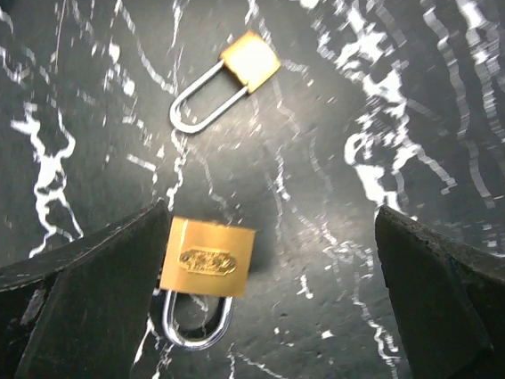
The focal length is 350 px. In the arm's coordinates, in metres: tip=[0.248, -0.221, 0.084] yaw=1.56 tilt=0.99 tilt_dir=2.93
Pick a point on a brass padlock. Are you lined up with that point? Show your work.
Brass padlock: at (207, 254)
Going straight down, the gripper lands at: (239, 207)
Gap right in the picture ≈ -0.020 m
Gap up in the picture ≈ -0.025 m
Picture right, in the arm's axes = (cos(yaw), sin(yaw)) = (cos(1.56), sin(1.56)) = (0.011, 1.000)
Picture up, in the arm's axes = (-sin(yaw), cos(yaw)) = (-1.000, 0.011)
Move = gap right × picture right + gap up × picture up = -0.020 × (0.011, 1.000) + (-0.025) × (-1.000, 0.011) = (0.025, -0.020) m
New position = tip + move = (0.248, -0.221) + (0.025, -0.020) = (0.273, -0.241) m
Distance to move = √(0.025² + (-0.020)²) = 0.032 m
Lined up (within 0.02 m)? 0.032 ≥ 0.02, so no
